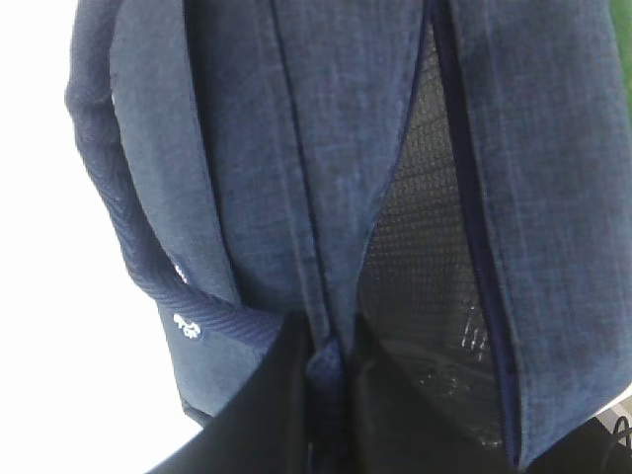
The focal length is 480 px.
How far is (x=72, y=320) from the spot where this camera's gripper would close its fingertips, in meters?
0.236

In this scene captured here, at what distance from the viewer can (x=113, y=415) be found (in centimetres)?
30.4

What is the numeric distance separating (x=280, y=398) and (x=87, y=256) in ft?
0.844

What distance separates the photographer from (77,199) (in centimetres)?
29.8

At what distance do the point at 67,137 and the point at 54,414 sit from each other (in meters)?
0.169

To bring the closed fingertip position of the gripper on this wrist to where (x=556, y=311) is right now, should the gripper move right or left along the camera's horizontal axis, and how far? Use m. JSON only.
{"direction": "right", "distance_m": 0.054}

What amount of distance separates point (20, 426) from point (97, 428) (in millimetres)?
45

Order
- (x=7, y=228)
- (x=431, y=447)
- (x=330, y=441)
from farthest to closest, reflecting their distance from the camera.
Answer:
(x=7, y=228)
(x=330, y=441)
(x=431, y=447)

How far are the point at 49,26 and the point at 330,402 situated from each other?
0.979ft

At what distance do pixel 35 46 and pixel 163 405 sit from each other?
0.758 feet

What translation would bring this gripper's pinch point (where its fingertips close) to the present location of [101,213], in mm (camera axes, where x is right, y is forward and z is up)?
(-134, 179, 36)

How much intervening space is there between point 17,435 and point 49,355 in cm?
5.2

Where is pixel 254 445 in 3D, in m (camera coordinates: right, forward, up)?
(-0.008, 0.067, -0.031)

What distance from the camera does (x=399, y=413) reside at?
0.076 m

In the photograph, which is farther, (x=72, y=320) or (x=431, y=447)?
(x=72, y=320)

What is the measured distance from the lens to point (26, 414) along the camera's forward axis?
0.975 ft

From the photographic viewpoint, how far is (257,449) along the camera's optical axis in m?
0.066

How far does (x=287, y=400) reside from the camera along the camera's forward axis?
79 mm

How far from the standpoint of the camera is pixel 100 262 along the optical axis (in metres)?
0.300

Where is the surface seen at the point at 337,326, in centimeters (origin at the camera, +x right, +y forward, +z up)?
(0.4, 9.4, -2.0)

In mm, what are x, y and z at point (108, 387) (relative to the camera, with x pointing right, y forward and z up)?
(-128, 303, -103)

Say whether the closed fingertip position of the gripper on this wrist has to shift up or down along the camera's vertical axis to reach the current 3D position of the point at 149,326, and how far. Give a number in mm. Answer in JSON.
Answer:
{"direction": "down", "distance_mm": 34}

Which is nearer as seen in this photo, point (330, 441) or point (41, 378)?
point (330, 441)

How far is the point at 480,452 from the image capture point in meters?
0.065

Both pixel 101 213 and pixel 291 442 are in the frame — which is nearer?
pixel 291 442

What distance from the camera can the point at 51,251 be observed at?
0.297m

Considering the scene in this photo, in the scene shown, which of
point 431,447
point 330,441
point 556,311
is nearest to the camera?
point 431,447
